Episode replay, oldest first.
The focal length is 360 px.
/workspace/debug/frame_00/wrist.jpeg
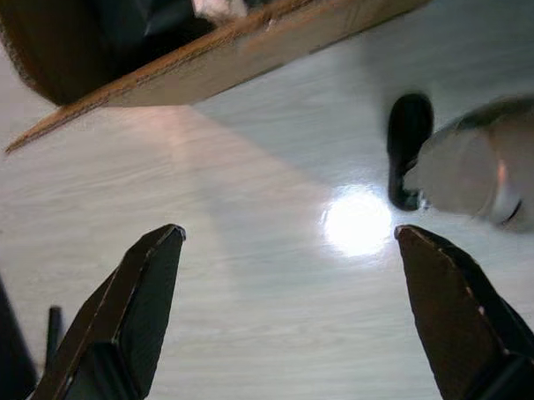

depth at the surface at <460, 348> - 7.7 cm
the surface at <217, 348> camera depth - 75.8 cm
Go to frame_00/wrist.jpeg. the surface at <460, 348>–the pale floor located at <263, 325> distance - 67.9 cm
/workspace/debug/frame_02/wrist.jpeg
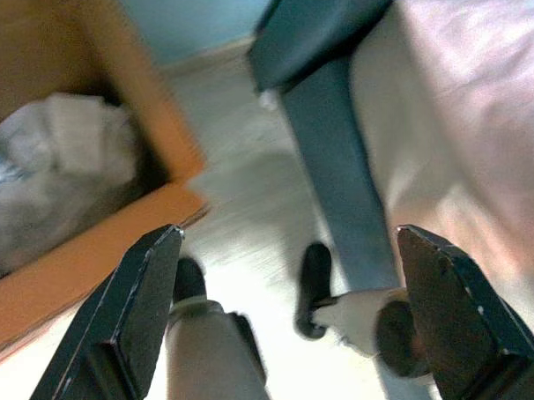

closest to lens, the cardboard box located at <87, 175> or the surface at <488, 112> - the surface at <488, 112>
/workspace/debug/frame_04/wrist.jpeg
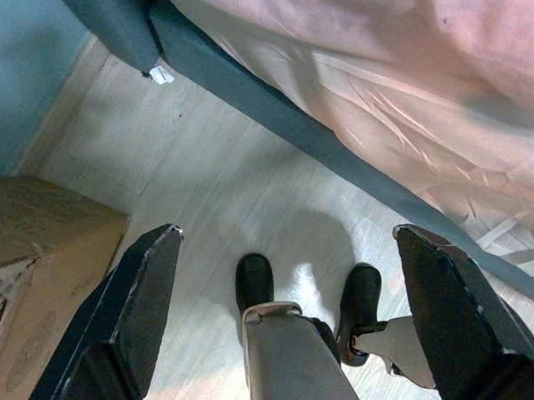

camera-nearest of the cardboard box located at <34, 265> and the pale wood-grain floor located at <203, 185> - the cardboard box
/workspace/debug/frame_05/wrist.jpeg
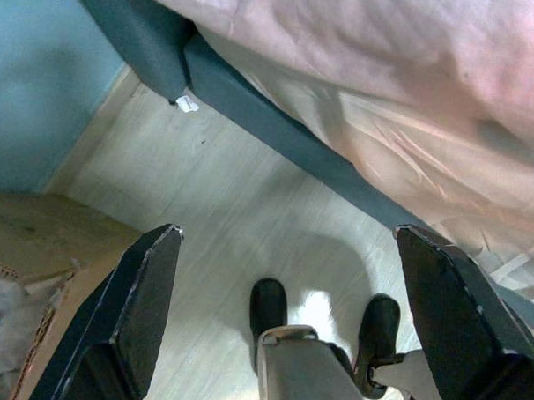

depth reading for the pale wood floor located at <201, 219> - 65.0 cm
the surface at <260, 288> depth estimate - 64.0 cm
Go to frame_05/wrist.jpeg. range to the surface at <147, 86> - 63.3 cm
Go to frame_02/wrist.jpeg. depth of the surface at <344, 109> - 59.6 cm
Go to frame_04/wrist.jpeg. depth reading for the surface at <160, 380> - 62.5 cm
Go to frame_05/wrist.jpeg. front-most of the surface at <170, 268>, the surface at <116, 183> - the surface at <170, 268>
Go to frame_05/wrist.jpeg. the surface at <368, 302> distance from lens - 67.1 cm
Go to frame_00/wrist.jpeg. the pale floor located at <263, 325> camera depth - 71.8 cm
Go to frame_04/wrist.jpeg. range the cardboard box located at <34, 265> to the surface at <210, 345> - 36.6 cm
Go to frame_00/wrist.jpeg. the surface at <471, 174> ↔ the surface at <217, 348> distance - 65.7 cm
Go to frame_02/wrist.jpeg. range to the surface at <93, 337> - 6.5 cm
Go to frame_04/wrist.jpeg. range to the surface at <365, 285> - 64.2 cm
